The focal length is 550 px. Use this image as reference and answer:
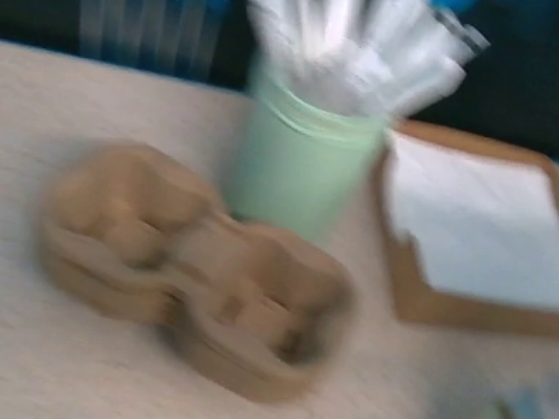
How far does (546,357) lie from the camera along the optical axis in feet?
1.623

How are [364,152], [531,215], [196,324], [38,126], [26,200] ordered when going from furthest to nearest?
[531,215] → [38,126] → [26,200] → [364,152] → [196,324]

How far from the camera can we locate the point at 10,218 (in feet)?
1.406

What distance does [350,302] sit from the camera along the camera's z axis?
1.203ft

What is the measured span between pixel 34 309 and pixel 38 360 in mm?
39

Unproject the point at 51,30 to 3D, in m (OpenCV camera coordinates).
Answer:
(-0.223, -0.175, 0.566)

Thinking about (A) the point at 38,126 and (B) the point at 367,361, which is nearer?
(B) the point at 367,361

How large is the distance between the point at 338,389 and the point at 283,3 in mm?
284

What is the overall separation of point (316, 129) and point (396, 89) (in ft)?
0.209

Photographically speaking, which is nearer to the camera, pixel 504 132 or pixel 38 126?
pixel 38 126

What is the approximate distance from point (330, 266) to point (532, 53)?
0.403 metres

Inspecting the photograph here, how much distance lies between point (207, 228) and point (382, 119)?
0.141m

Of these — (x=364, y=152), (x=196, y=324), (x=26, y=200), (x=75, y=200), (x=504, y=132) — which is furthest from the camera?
(x=504, y=132)

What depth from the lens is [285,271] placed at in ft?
1.271

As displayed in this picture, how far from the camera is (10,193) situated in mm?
443

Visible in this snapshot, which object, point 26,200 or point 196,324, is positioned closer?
point 196,324

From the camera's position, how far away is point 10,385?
35.0 cm

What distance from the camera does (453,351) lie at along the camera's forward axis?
0.468 meters

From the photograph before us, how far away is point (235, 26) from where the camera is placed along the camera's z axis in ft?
1.879

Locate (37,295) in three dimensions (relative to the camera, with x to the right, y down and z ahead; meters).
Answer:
(-0.170, 0.061, 0.395)

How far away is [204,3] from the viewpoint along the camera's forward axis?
0.554 meters

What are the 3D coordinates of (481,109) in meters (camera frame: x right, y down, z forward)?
(0.249, -0.123, 0.673)

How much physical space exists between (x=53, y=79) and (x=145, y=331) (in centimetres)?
27.7
